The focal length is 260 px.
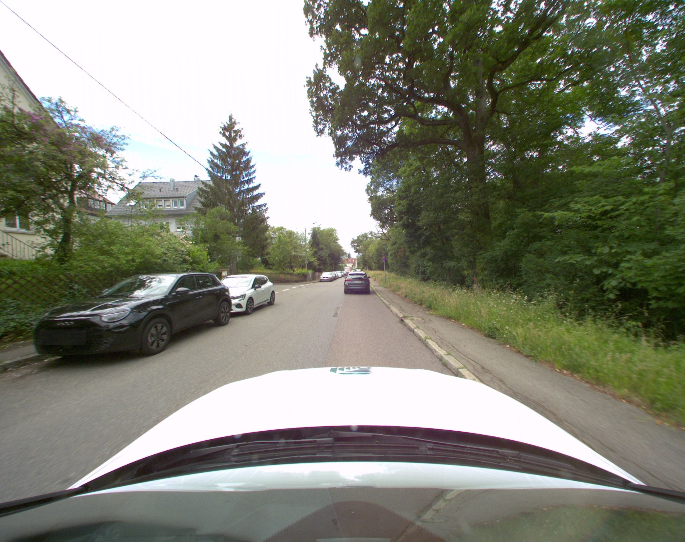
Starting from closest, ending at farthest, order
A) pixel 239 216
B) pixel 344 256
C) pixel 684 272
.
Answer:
pixel 684 272, pixel 239 216, pixel 344 256

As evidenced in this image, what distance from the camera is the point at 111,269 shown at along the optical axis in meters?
7.46

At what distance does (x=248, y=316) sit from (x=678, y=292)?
10369 mm

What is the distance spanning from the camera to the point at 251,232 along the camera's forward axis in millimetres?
26937

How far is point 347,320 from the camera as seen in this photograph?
7.94m

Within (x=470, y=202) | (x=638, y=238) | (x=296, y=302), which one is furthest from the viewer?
(x=296, y=302)

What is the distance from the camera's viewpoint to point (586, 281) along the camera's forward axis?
656 cm

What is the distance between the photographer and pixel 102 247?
7899 millimetres

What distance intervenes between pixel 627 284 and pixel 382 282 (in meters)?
20.2

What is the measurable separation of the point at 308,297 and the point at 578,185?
40.3ft

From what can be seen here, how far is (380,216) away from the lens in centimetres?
3121

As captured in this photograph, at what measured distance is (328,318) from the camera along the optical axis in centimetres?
825

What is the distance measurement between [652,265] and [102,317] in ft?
31.8

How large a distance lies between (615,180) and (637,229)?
5.32 feet

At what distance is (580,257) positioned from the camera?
6213 mm

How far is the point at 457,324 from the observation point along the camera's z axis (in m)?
6.72

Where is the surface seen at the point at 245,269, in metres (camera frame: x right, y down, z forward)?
(-11.16, -0.06, 28.21)

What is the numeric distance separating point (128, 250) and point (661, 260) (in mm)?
13152

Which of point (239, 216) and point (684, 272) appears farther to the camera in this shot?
point (239, 216)

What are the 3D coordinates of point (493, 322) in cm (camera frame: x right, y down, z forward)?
(315, 113, 554)

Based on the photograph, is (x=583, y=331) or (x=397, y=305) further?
(x=397, y=305)

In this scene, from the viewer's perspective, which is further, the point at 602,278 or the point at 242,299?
the point at 242,299

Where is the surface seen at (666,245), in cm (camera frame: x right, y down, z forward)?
(700, -52, 562)
